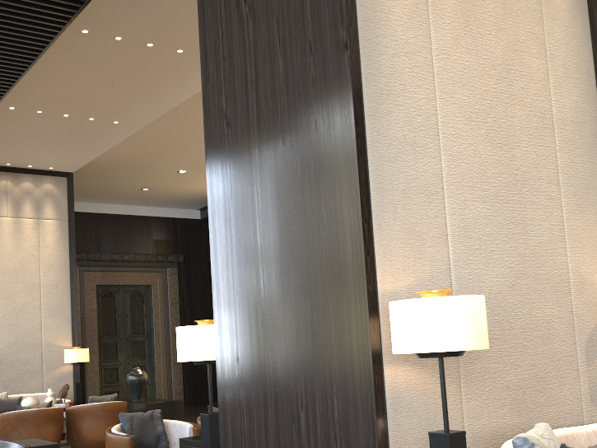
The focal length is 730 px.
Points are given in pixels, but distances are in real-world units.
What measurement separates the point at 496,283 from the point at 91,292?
483 inches

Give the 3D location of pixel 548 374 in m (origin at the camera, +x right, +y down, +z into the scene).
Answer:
(1.29, 0.78, 3.81)

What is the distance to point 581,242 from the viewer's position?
4.19 m

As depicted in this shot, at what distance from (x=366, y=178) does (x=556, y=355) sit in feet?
4.99

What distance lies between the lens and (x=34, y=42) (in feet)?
20.9

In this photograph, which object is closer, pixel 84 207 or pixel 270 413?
pixel 270 413

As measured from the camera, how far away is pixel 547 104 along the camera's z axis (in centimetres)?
420

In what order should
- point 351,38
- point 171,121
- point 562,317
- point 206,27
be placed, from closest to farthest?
point 351,38 → point 562,317 → point 206,27 → point 171,121

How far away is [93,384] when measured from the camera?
14.4 meters

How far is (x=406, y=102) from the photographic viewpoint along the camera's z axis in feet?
11.4

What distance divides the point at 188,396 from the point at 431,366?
42.9 feet

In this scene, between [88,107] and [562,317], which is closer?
[562,317]

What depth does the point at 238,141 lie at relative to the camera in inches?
156

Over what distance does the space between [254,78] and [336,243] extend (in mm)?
1099

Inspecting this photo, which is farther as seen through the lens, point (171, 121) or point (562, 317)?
point (171, 121)

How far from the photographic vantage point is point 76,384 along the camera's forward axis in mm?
10859

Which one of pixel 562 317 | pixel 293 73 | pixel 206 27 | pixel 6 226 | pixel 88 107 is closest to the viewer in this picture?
pixel 293 73

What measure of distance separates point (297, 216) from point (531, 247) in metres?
1.29

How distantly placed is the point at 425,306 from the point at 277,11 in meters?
1.77

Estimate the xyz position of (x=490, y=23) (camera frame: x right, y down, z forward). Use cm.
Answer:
(100, -105, 399)

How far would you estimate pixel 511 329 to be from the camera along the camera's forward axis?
3.69 m

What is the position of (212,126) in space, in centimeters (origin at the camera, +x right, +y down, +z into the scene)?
(-49, -55, 418)

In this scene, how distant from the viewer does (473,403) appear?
11.2 feet
